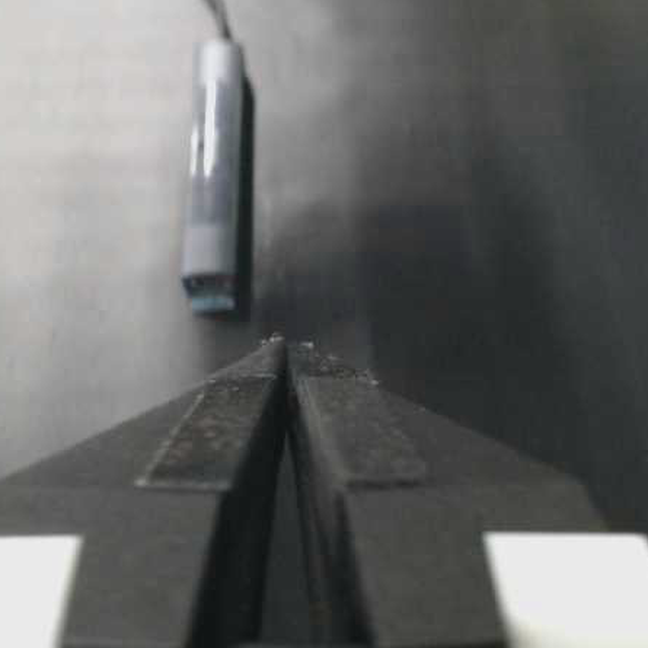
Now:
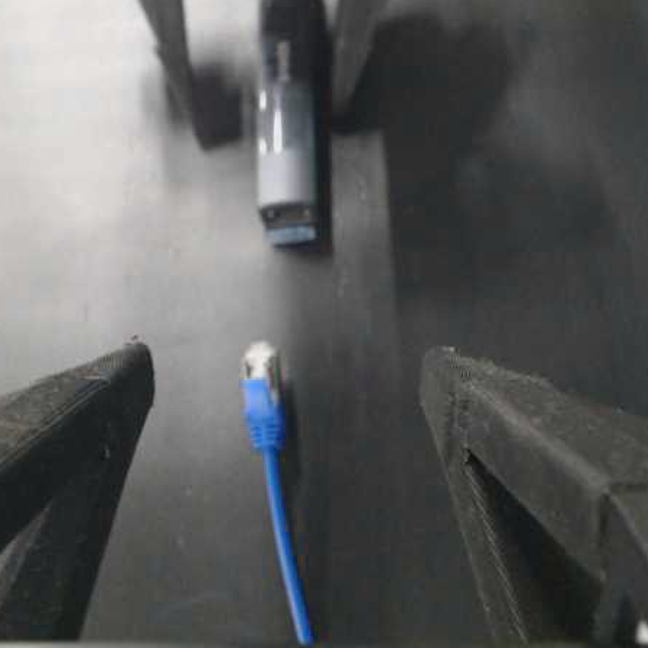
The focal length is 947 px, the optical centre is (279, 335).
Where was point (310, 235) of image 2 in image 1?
[230, 304]
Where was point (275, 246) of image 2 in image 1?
[197, 314]
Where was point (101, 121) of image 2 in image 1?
[38, 193]
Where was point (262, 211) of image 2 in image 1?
[186, 280]
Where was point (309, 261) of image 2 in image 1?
[227, 329]
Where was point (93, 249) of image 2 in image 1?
[24, 311]
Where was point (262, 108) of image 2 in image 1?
[191, 183]
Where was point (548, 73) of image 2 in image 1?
[451, 170]
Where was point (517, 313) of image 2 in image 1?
[417, 384]
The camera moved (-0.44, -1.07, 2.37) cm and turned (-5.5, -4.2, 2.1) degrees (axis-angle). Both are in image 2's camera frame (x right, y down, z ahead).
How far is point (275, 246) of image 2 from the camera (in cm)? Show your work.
In image 1: (197, 314)
Lens distortion: small
Without the rotation = (197, 314) rotated by (5.5, 4.2, -2.1) degrees = (264, 225)
Shift in y = 225 - 246 = -21 px
Pixels from centre = 225 - 335 = -110 px
Depth = (focal length * move down - pixels from centre * move ahead) / shift = (947 * (-1.07) - (-110) * 2.37) / (-21) = (-1013.29 - (-260.7)) / (-21) = -752.59 / (-21) = 35.8 cm
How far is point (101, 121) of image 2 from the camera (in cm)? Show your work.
In image 1: (38, 193)
Lens distortion: small
Without the rotation = (38, 193) rotated by (5.5, 4.2, -2.1) degrees = (100, 109)
Shift in y = 109 - 121 = -12 px
Pixels from centre = 109 - 335 = -226 px
Depth = (focal length * move down - pixels from centre * move ahead) / shift = (947 * (-1.07) - (-226) * 2.37) / (-12) = (-1013.29 - (-535.62)) / (-12) = -477.67 / (-12) = 39.8 cm
